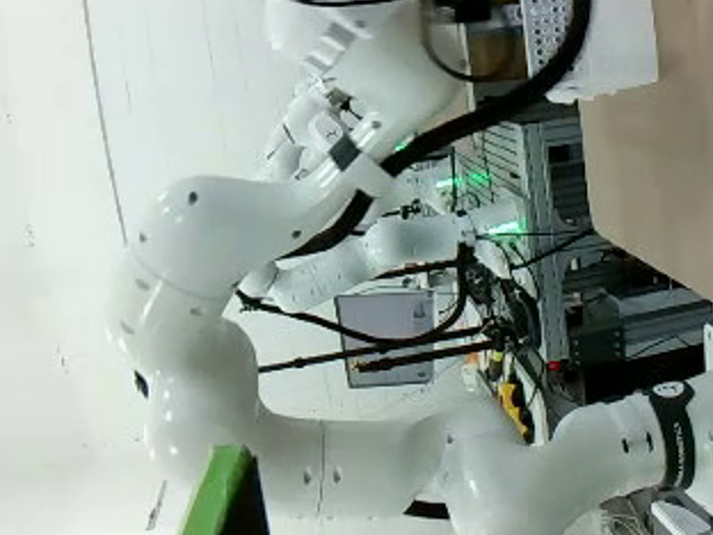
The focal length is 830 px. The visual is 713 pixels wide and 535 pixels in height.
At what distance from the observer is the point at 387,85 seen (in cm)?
66.9

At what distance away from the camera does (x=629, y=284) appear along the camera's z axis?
2.14m

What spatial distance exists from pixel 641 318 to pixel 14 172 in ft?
11.62

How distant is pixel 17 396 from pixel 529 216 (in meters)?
3.69

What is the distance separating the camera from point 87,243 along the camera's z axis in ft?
14.69

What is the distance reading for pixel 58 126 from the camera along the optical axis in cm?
431.9

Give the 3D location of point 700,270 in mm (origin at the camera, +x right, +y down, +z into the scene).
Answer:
(322, 5, 733)

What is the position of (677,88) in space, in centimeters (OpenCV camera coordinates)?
(29.3, -16.5, 71.1)

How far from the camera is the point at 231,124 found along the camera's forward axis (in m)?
4.50

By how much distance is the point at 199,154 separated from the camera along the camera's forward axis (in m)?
4.50

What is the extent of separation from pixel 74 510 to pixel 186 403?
12.560 feet

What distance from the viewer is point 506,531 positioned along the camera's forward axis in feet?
2.55

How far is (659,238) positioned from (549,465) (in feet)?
0.85

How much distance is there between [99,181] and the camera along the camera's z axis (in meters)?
4.42

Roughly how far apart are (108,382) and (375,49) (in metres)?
4.33

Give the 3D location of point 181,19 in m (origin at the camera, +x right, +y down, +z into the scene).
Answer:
(-0.973, -1.333, 4.325)

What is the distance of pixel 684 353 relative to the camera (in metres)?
2.06

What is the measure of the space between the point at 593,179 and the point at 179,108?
12.215 ft
